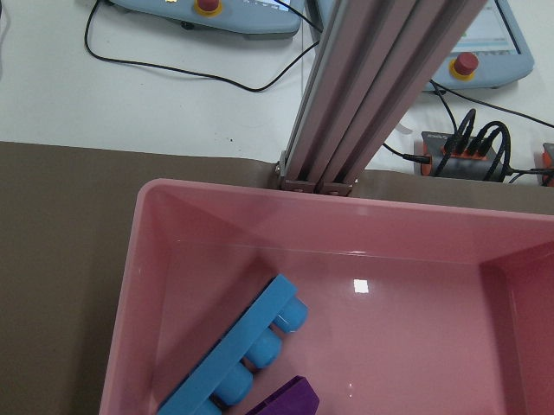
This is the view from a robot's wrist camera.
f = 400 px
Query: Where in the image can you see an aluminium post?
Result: (373,94)
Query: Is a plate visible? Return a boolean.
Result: False
